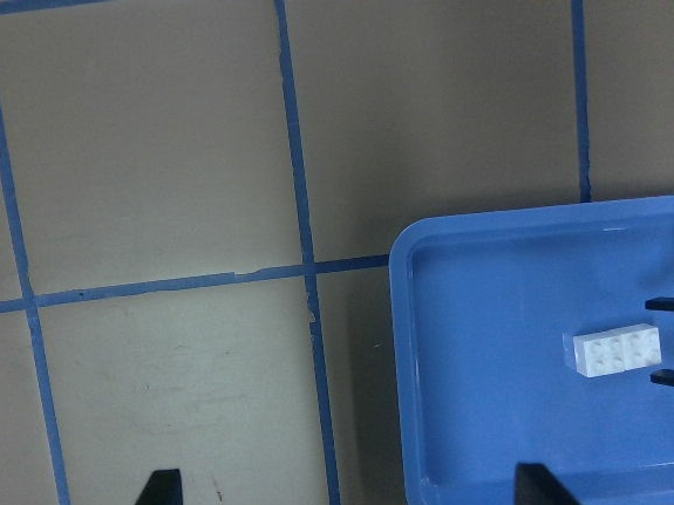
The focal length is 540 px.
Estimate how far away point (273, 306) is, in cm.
47.0
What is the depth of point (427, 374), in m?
0.48
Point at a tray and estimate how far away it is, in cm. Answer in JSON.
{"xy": [476, 387], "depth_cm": 48.0}
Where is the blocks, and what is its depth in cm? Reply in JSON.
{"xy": [618, 349], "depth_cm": 45.9}
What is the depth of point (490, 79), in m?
0.45
